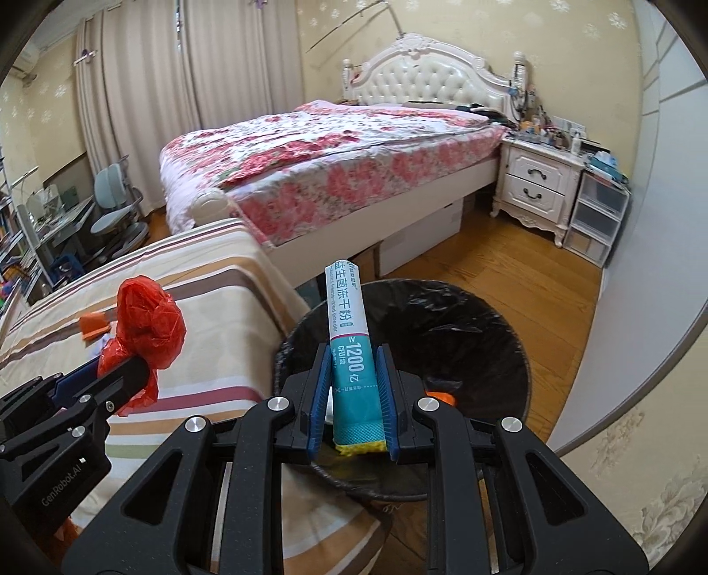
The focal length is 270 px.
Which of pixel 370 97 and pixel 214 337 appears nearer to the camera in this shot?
pixel 214 337

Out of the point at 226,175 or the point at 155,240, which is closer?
the point at 226,175

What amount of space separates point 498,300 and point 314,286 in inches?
30.68

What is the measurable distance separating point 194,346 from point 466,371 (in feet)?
1.068

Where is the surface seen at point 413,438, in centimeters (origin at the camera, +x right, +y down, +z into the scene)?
(1.7, 4.3, 6.8)

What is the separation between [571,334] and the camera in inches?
34.51

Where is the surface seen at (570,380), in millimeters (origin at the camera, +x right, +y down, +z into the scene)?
(791, 346, 728)

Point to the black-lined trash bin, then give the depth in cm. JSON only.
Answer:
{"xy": [486, 322], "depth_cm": 30.8}

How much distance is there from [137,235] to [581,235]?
3301 mm

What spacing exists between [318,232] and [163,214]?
236.7cm

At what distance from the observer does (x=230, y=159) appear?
729mm

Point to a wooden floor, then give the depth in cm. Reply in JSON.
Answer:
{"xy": [508, 256], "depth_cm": 130.0}

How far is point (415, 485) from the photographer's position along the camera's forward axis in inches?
7.25

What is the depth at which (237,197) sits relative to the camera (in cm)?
59.0

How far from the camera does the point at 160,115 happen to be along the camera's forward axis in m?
1.736

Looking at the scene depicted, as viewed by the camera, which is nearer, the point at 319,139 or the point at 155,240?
the point at 319,139

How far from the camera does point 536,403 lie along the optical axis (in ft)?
2.300

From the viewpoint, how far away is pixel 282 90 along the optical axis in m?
2.440

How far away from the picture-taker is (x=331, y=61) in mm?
2349
